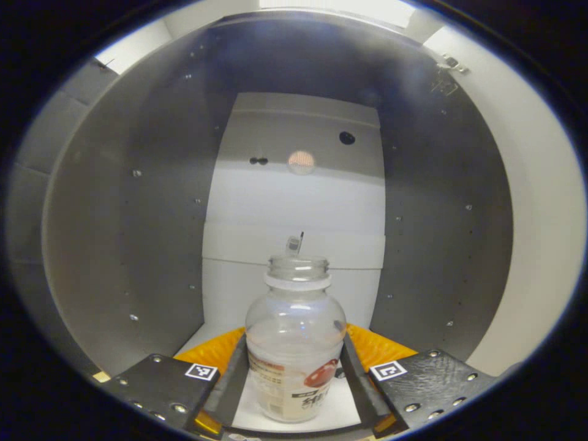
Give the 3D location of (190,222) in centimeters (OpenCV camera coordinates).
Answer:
(-8.9, 0.1, 15.3)

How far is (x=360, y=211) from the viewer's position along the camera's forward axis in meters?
0.205

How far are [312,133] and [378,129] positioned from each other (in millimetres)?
93

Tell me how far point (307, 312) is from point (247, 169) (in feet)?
0.533

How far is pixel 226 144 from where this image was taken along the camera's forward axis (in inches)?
7.50

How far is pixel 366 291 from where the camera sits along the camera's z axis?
199 millimetres

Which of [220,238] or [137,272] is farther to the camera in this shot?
[220,238]

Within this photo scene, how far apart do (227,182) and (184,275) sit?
11.0cm

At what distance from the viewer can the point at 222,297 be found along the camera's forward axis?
182 mm

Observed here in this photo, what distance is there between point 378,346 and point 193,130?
21.3 cm

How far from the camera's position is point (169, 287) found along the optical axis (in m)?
0.116

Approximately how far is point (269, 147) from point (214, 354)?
0.212 meters

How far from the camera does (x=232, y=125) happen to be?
0.193m

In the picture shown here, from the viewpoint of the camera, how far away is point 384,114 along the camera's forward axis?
19.7 centimetres

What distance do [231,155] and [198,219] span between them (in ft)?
0.274

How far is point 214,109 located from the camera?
151mm

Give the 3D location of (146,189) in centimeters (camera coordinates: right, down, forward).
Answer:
(-8.4, -2.0, 8.7)

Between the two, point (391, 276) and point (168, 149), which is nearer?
point (168, 149)

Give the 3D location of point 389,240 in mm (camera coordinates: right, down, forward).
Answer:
(102, 24, 190)

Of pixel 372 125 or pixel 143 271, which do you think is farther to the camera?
pixel 372 125

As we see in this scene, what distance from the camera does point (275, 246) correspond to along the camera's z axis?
0.191m
